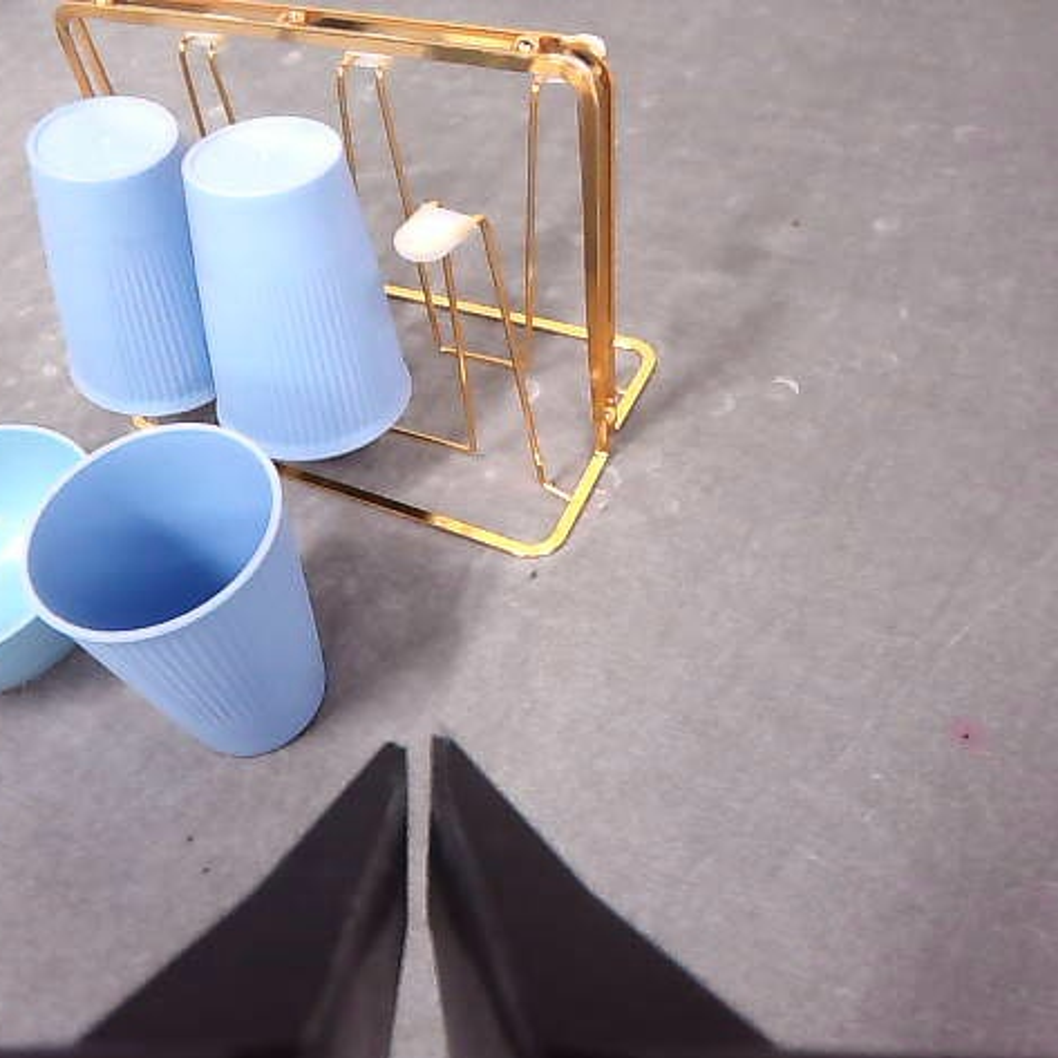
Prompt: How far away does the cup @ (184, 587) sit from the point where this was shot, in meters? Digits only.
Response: 0.373

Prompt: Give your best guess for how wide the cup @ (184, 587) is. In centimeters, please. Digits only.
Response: 7.9

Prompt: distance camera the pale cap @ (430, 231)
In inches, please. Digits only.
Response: 12.2

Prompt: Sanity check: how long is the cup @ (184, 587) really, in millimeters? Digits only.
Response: 113

